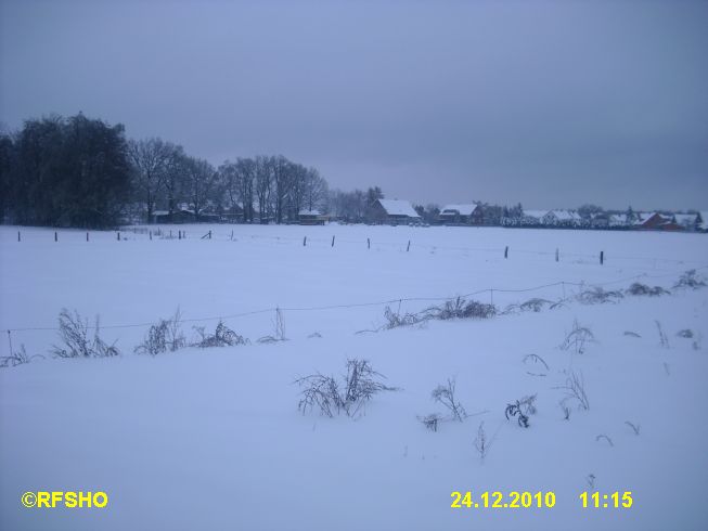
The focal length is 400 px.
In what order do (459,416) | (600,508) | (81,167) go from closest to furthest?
(600,508), (459,416), (81,167)

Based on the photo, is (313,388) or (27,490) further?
(313,388)

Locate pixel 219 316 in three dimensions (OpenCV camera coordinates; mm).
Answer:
(-3770, 1444, 11117)

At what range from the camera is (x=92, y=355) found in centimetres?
646

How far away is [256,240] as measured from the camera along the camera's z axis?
44.8 metres

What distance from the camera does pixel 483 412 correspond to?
4191mm

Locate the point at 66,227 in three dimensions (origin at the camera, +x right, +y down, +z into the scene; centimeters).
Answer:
(-3968, -532, 5475)

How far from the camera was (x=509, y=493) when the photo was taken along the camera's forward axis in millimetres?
3109

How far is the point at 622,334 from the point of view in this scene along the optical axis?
23.6ft

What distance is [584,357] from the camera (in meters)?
5.95

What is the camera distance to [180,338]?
702cm

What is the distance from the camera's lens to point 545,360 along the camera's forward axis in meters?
5.86

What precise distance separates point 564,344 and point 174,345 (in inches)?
256

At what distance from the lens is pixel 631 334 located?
7078 mm

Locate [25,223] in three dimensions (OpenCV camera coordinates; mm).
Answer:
(-48269, -6133, 58250)

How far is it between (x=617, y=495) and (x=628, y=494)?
0.31 feet

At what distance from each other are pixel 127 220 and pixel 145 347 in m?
76.7

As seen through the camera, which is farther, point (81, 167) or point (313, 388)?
point (81, 167)

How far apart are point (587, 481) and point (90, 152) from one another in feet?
213

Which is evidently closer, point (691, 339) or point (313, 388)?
point (313, 388)

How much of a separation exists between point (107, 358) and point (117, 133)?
61.1 m

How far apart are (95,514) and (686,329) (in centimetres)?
895

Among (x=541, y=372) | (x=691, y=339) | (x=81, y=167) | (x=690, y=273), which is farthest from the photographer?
(x=81, y=167)
